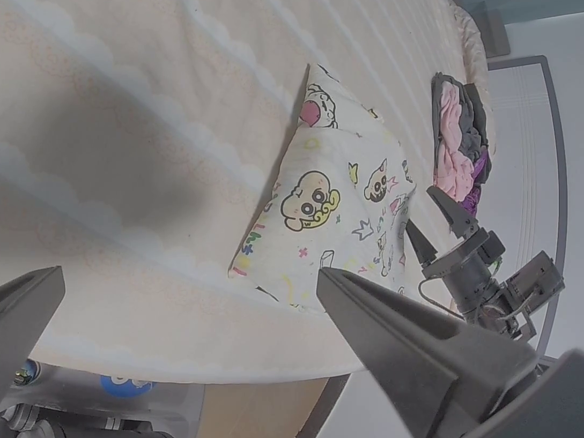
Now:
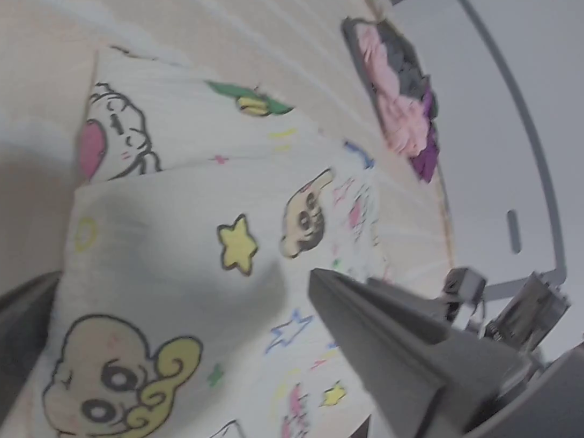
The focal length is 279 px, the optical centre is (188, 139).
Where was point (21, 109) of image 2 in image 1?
[279, 82]
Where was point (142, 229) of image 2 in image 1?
[334, 149]
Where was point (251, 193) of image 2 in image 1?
[363, 155]
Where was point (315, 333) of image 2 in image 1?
[363, 240]
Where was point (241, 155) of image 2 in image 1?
[364, 138]
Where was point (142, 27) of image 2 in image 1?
[325, 55]
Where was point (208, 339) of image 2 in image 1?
[341, 199]
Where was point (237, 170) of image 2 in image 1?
[361, 143]
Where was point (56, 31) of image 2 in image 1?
[294, 47]
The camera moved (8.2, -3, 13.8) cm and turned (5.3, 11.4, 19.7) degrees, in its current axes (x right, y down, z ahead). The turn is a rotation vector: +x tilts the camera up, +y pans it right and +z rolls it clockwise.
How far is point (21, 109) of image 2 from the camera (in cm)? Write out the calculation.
Same point in image 1: (279, 82)
Lens distortion: too large to triangulate
Depth ≈ 10.2 cm
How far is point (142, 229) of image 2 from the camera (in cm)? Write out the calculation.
Same point in image 1: (334, 149)
Lens distortion: too large to triangulate
Depth ≈ 7.5 cm
